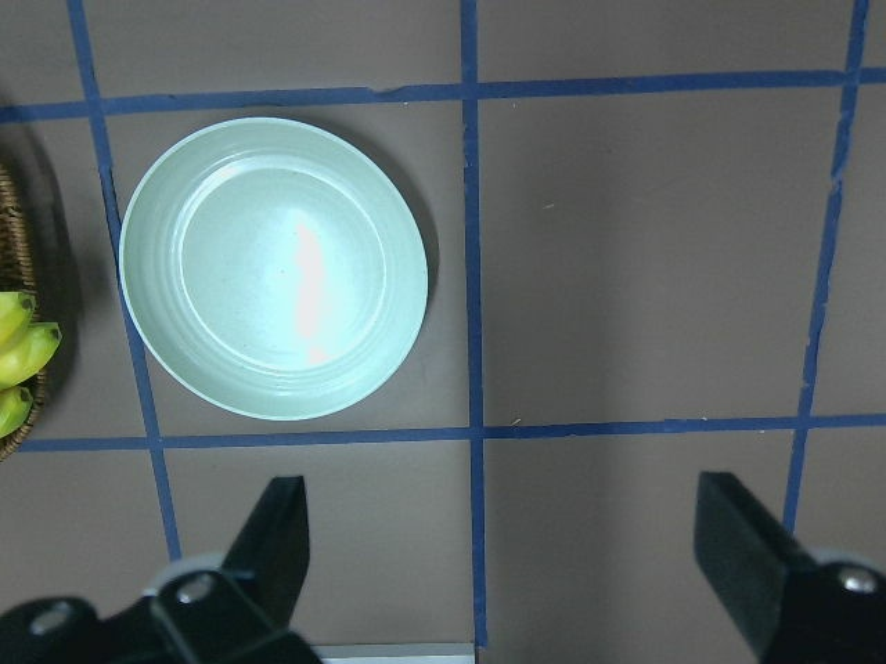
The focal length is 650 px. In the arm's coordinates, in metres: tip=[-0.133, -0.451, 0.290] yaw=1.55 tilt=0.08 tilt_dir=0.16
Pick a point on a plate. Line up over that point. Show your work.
Plate: at (274, 266)
Where the gripper would land: (474, 267)
Gap right in the picture ≈ -0.134 m
Gap up in the picture ≈ 0.004 m
Picture right, in the arm's axes = (cos(yaw), sin(yaw)) = (cos(1.55), sin(1.55)) = (0.021, 1.000)
Picture up, in the arm's axes = (-sin(yaw), cos(yaw)) = (-1.000, 0.021)
Move = gap right * picture right + gap up * picture up = -0.134 * (0.021, 1.000) + 0.004 * (-1.000, 0.021) = (-0.007, -0.134) m
New position = tip + move = (-0.133, -0.451) + (-0.007, -0.134) = (-0.140, -0.585) m
Distance to move = sqrt((-0.007)^2 + (-0.134)^2) = 0.134 m
Lined up already (within 0.02 m)? 0.134 >= 0.02, so no
